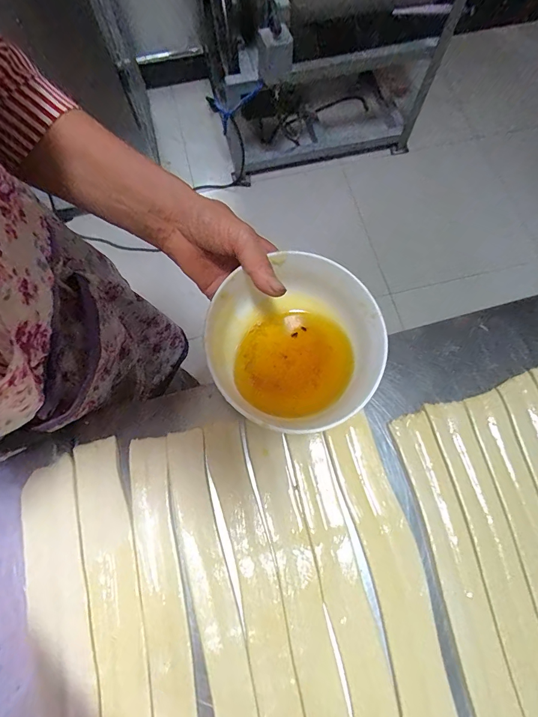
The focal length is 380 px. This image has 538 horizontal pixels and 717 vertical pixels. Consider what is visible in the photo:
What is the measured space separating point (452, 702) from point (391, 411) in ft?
0.92

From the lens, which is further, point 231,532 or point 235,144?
point 235,144

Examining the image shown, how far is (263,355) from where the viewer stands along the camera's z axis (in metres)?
0.36

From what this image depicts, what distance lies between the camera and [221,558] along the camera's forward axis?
15.65 inches

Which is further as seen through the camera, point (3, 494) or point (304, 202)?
point (304, 202)

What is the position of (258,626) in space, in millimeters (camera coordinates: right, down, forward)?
(-10, 268, 379)

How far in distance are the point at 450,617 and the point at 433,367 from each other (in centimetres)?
26.4

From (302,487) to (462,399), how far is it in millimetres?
216

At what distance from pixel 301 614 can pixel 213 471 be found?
16.7cm

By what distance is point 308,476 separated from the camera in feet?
1.38

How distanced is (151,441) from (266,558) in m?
0.18

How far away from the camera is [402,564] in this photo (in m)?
0.40

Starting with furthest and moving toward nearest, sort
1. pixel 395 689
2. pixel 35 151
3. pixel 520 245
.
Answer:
1. pixel 520 245
2. pixel 395 689
3. pixel 35 151

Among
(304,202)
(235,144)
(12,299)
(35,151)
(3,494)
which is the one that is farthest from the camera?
(235,144)

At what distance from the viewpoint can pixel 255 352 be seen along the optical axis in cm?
35.9

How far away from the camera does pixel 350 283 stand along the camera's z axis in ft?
1.07

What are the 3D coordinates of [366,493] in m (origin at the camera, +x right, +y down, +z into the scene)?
(0.107, 0.148, 0.418)

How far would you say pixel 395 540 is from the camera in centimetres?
40.2

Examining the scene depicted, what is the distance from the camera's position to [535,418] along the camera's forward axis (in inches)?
17.57

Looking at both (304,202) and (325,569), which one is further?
(304,202)

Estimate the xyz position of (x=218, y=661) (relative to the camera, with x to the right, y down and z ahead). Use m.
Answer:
(-0.049, 0.295, 0.370)

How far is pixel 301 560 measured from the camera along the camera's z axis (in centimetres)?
39.7

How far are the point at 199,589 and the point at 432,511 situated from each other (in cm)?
26.0
